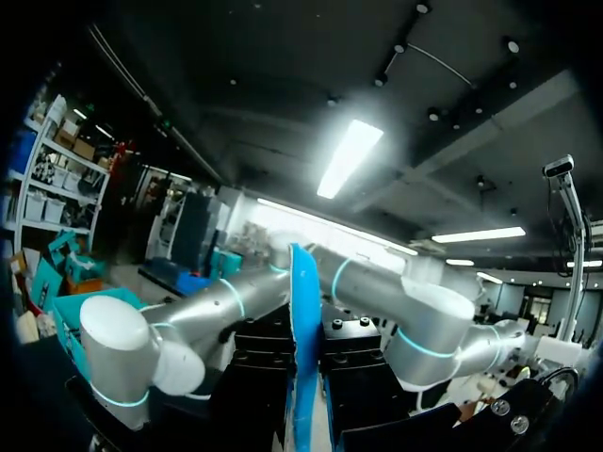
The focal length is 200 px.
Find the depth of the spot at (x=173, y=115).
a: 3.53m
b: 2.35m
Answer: b: 2.35m
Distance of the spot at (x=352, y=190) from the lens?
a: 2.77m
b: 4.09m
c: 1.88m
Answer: b: 4.09m
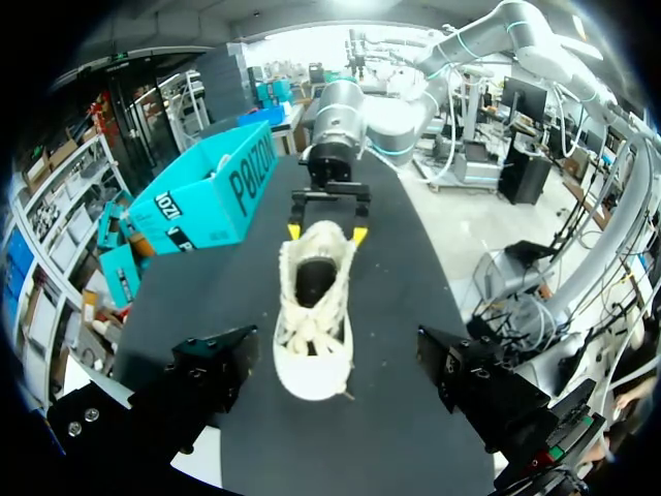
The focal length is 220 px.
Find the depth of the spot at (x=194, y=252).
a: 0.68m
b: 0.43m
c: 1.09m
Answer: b: 0.43m
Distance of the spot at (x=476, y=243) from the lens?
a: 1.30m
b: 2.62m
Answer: a: 1.30m
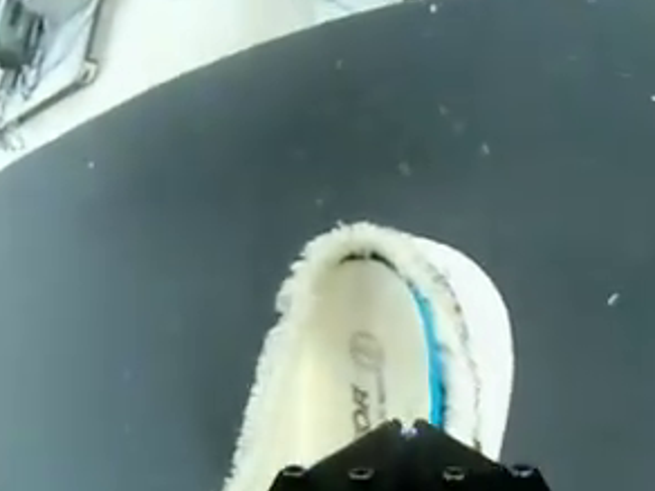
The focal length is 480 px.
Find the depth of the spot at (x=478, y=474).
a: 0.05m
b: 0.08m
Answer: b: 0.08m
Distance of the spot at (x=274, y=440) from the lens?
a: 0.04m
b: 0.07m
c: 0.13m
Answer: c: 0.13m
